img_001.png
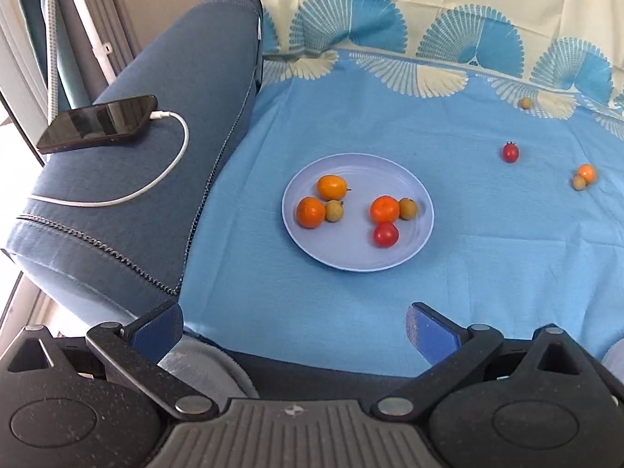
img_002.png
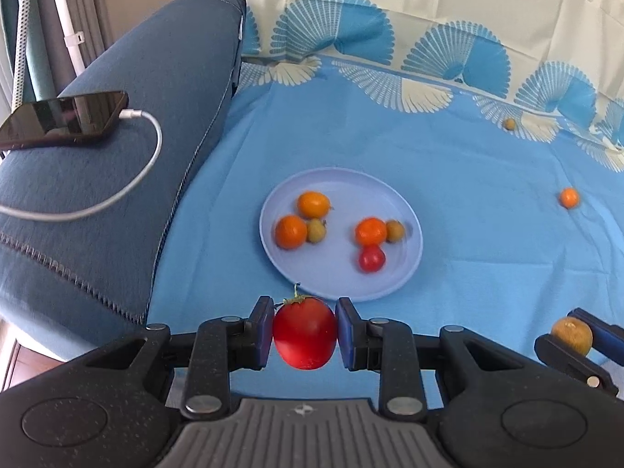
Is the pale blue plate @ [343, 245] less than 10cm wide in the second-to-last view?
No.
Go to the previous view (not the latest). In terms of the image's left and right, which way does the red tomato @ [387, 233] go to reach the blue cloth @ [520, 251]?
Right.
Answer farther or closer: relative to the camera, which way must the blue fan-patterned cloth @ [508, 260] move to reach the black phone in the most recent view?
Closer.
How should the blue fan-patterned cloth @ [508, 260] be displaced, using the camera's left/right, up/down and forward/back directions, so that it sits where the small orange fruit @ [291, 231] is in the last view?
28.7cm left, then 4.1cm up, then 3.2cm back.
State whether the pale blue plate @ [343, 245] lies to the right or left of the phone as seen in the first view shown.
Right.
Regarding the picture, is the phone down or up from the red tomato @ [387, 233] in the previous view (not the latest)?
Up.
